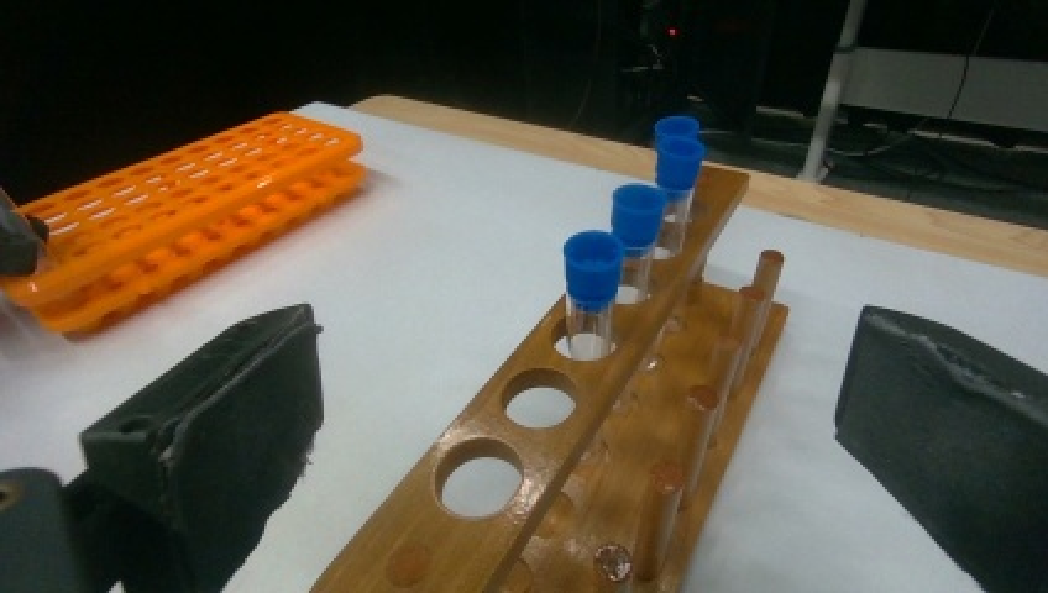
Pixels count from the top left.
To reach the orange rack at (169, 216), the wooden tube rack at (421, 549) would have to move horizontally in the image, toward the left.
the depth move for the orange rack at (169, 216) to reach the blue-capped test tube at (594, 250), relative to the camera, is closer
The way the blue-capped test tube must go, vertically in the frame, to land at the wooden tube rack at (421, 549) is down.
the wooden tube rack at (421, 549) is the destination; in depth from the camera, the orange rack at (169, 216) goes closer
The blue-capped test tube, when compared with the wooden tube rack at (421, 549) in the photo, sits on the right.
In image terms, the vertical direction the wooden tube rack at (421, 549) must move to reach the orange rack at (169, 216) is up.
